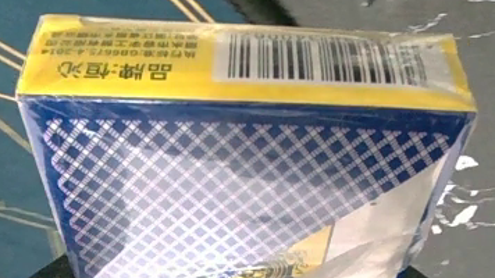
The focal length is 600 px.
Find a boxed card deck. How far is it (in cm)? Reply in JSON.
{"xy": [244, 207], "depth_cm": 9.9}
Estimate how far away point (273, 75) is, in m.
0.086
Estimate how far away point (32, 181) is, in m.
0.318
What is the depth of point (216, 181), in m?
0.094
